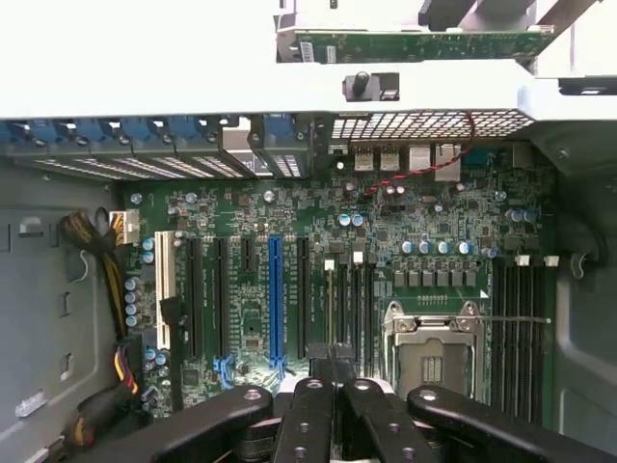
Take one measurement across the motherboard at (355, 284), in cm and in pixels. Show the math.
True span: about 31.4 cm
Edges: (126, 284), (549, 284)
Span in the image = 549 - 126 = 423 px
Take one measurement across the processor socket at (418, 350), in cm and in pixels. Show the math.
True span: about 7.5 cm
Edges: (383, 350), (483, 350)
Span in the image = 483 - 383 = 100 px
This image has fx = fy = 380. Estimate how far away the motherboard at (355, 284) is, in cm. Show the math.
Distance = focal length * true span / span in the image = 380 * 31.4 / 423 = 28.2 cm
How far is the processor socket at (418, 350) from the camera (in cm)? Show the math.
Distance = focal length * true span / span in the image = 380 * 7.5 / 100 = 28.5 cm
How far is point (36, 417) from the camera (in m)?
0.205
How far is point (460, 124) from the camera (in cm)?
21.2
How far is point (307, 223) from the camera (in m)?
0.283
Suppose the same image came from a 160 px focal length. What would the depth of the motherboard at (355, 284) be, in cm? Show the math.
Distance = focal length * true span / span in the image = 160 * 31.4 / 423 = 11.9 cm
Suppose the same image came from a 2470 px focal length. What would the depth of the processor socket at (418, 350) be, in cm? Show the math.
Distance = focal length * true span / span in the image = 2470 * 7.5 / 100 = 185.2 cm
